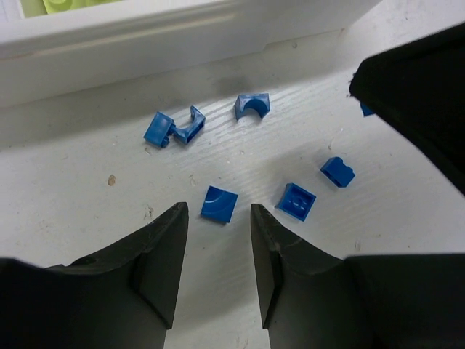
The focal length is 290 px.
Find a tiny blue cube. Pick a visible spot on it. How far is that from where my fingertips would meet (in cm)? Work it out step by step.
Where the fingertips would meet: at (223, 209), depth ≈ 14.9 cm
Tiny blue cube: at (298, 201), depth ≈ 15.7 cm
Forward = object depth − fingertip depth = 15.7 − 14.9 = 0.8 cm
Right of the fingertips ≈ 4.1 cm
Down from the fingertips ≈ -0.3 cm
Distance = √(forward² + right² + down²) = √(0.8² + 4.1² + (-0.3)²) = 4.2 cm
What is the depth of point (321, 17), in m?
0.142
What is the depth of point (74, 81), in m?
0.133
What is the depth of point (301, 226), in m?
0.163
